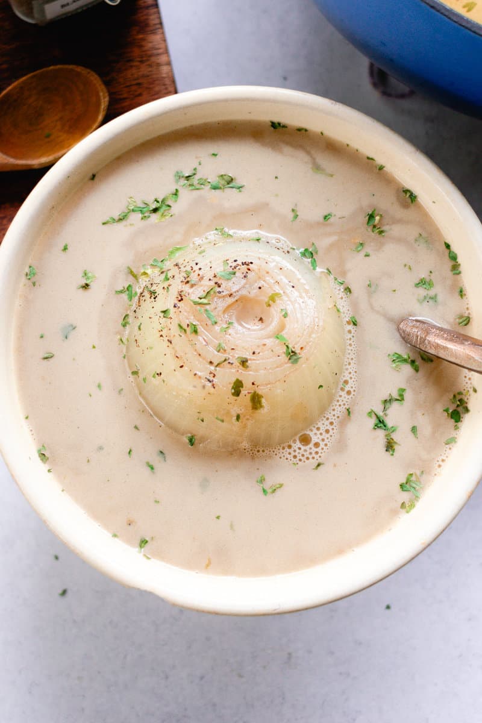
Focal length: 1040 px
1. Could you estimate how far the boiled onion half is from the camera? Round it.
14 in
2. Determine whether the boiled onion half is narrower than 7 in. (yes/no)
yes
